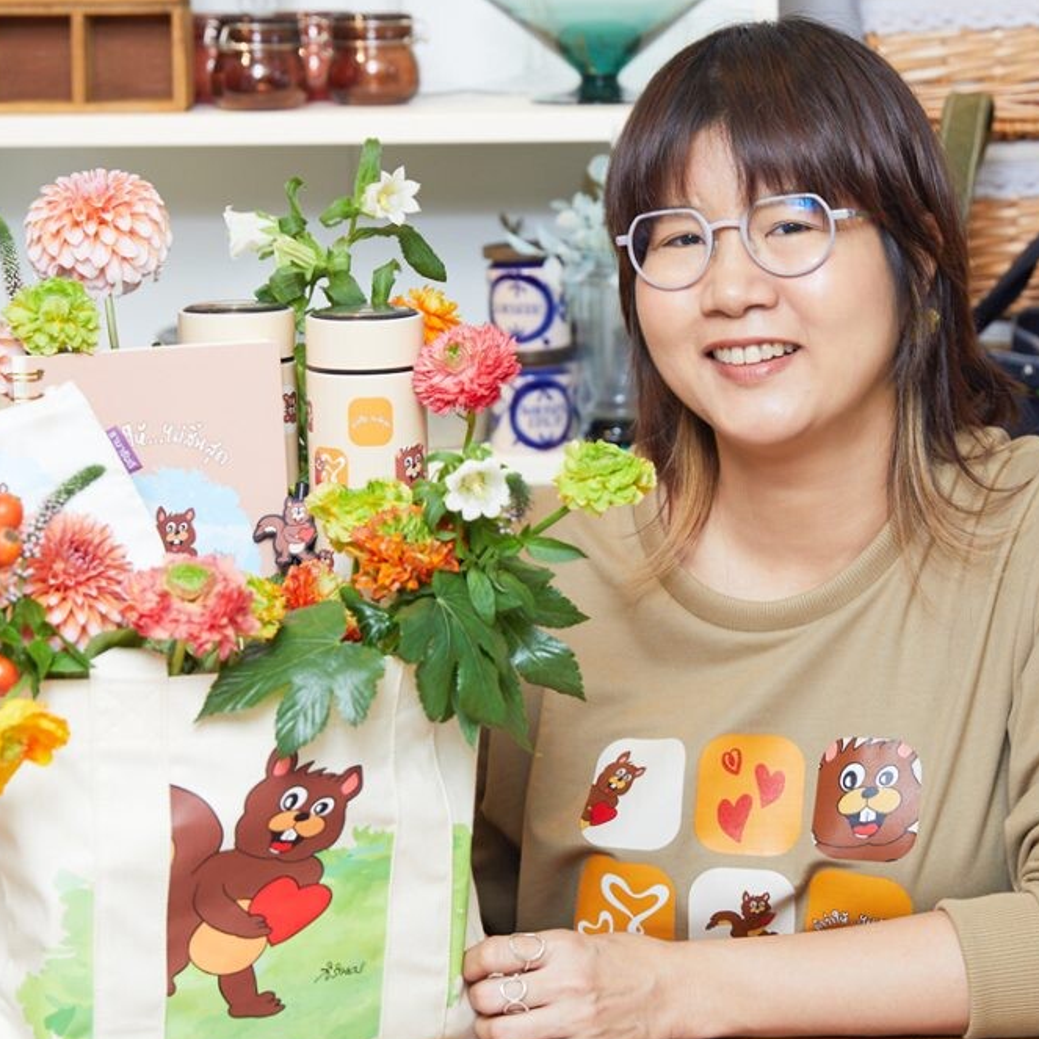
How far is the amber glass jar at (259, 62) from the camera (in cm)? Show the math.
Edges: (211, 75), (304, 75)
Actual span ≈ 9.7 cm
Apparent span = 304 − 211 = 93 px
Focal length ≈ 2060 px
Depth = focal length × actual span ÷ apparent span = 2060 × 9.7 ÷ 93 = 214.9 cm
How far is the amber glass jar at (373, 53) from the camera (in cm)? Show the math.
Edges: (375, 13), (375, 106)
Actual span ≈ 9.9 cm
Apparent span = 106 − 13 = 93 px
Depth = focal length × actual span ÷ apparent span = 2060 × 9.9 ÷ 93 = 219.3 cm
